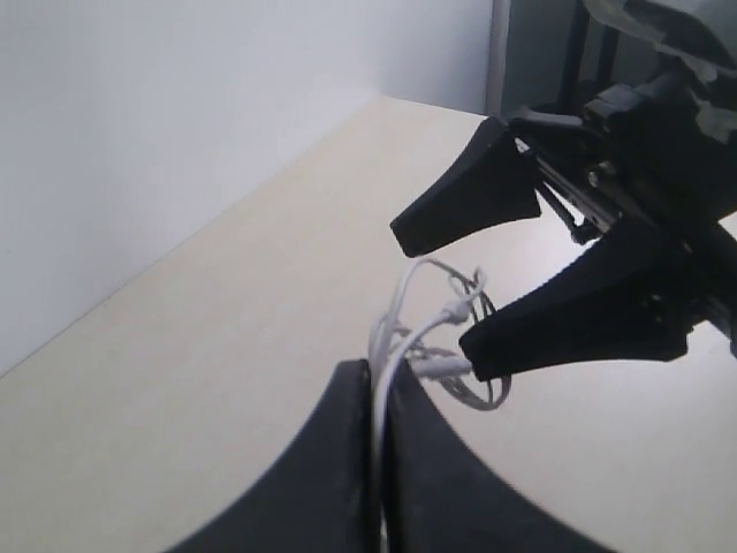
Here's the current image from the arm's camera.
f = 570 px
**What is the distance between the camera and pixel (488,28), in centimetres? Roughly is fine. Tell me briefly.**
The distance between the lens and pixel (488,28) is 147cm.

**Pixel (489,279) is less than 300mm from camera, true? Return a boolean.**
false

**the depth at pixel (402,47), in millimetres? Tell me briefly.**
In this image, the depth of pixel (402,47) is roughly 1119mm.

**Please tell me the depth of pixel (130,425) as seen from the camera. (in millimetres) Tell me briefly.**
The distance between the lens and pixel (130,425) is 556mm.

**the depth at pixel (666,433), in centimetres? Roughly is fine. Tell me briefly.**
Relative to the camera, pixel (666,433) sits at a depth of 51cm.

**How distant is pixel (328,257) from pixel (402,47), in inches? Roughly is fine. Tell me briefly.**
The 3D distance between pixel (402,47) and pixel (328,257) comes to 23in.

